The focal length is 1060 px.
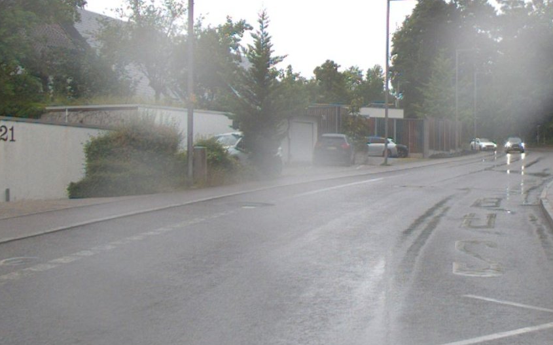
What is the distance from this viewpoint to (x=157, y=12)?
45.8 m

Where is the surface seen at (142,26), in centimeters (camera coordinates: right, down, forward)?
(-572, -602, 4629)

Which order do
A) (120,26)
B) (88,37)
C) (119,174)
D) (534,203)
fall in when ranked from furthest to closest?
(120,26), (88,37), (119,174), (534,203)

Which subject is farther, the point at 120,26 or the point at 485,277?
the point at 120,26

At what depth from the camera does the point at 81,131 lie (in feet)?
111

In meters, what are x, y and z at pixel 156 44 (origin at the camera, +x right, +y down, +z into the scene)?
(-5.08, -5.21, 45.81)

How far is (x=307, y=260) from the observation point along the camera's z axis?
42.2ft

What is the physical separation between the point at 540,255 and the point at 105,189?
49.5 feet

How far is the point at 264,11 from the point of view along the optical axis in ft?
115

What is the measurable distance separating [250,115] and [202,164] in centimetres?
536

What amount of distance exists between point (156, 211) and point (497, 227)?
6.61m

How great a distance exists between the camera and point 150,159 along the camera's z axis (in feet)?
90.2

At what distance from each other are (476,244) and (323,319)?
650cm

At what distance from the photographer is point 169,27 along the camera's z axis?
156 ft

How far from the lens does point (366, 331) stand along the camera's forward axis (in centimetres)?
831

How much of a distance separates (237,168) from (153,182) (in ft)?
21.9

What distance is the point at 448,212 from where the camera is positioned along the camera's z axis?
67.9 feet

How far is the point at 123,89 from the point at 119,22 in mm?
7586

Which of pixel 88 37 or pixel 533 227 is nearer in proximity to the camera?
pixel 533 227

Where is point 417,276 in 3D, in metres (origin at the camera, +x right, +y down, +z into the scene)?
(1.53, 1.08, 11.45)

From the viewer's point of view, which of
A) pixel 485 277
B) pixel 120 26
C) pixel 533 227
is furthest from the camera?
pixel 120 26

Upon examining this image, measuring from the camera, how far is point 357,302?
9.68 meters

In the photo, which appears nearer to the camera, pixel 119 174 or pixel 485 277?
pixel 485 277
